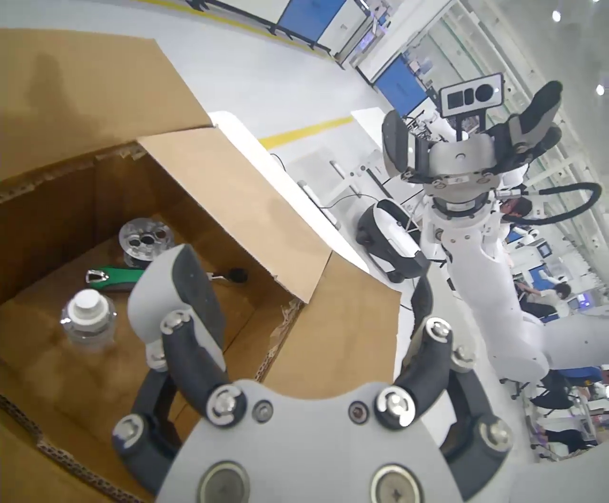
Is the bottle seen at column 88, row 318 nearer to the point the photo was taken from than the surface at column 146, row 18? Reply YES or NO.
YES
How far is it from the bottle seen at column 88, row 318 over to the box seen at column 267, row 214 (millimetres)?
It's about 195 millimetres.
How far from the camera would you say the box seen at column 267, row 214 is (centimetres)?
That's 27.0 centimetres.
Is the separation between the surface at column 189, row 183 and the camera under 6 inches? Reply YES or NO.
NO
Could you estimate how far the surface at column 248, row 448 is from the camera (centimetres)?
Around 4.9 centimetres.
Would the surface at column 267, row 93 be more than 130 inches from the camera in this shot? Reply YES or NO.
NO
